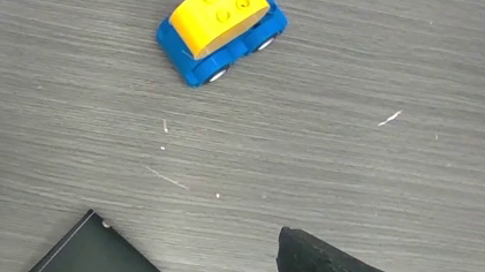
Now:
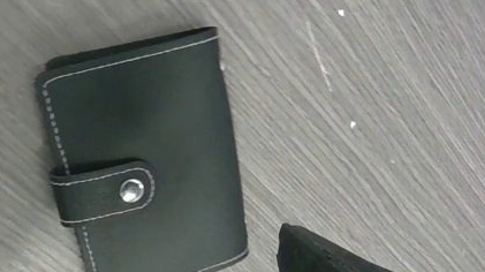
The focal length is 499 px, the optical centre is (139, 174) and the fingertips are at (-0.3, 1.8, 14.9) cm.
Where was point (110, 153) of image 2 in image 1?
out of view
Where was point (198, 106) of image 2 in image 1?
[105, 252]
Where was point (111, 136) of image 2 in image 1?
out of view
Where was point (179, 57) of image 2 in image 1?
[81, 233]
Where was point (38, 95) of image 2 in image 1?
out of view
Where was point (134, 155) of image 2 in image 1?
out of view
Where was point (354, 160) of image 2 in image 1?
[236, 213]
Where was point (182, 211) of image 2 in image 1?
out of view
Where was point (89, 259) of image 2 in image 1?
out of view
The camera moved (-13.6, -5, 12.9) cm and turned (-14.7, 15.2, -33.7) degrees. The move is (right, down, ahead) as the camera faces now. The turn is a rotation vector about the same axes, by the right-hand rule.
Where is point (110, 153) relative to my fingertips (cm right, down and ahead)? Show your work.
Match in image 1: out of view, so can't triangulate
Estimated depth ≈ 19.6 cm
Right of the camera = (x - centre x) · depth / focal length = (110 - 139) · 19.6 / 499 = -1.1 cm
Down from the camera = (y - centre y) · depth / focal length = (153 - 174) · 19.6 / 499 = -0.8 cm
Offset = (right, down, depth) - fingertips = (-1.1, -0.8, 19.6) - (-0.3, 1.8, 14.9) = (-0.8, -2.6, 4.7) cm
Would the fingertips close on that exact spot? no
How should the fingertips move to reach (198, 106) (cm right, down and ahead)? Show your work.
Match in image 1: (105, 252)
Lens distortion: small
Without the rotation = (105, 252) rotated by (14.7, -15.2, 33.7) degrees = (-29, 57)
Disparity in x = -29 - 198 = -227 px
Pixels from centre = -29 - 139 = -168 px
Depth = (focal length · move right - pixels from centre · move ahead) / disparity = (499 · (-13.6) - (-168) · 12.9) / (-227) = (-6786.4 - (-2167.2)) / (-227) = -4619.2 / (-227) = 20.3 cm
Right of the camera = (x - centre x) · depth / focal length = (198 - 139) · 20.3 / 499 = 2.4 cm
Down from the camera = (y - centre y) · depth / focal length = (106 - 174) · 20.3 / 499 = -2.8 cm
Offset = (right, down, depth) - fingertips = (2.4, -2.8, 20.3) - (-0.3, 1.8, 14.9) = (2.7, -4.6, 5.4) cm
Would the fingertips close on that exact spot? no
